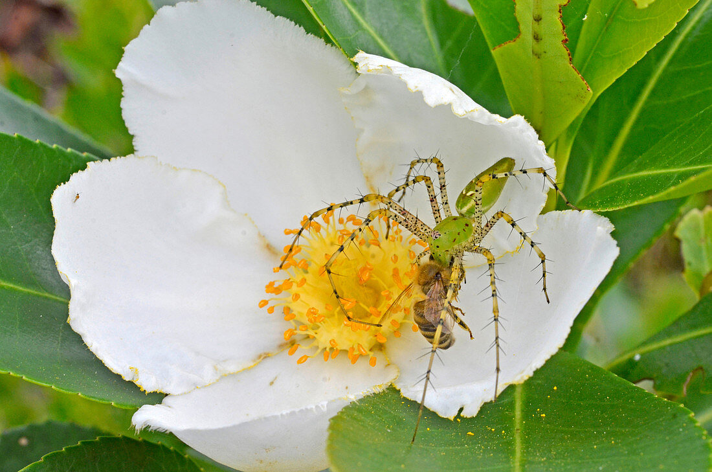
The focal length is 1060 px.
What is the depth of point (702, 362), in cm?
14.9
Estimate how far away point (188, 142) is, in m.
0.15
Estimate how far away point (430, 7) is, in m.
0.14
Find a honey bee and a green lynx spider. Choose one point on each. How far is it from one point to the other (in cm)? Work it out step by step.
Honey bee: pixel (435, 305), depth ≈ 14.2 cm
Green lynx spider: pixel (444, 236), depth ≈ 15.1 cm
Difference across the image ≈ 1.0 cm
Depth difference = 15.1 − 14.2 = 0.9 cm
Straight-line distance = √(difference across the image² + depth difference²) = √(1.0² + 0.9²) = 1.3 cm
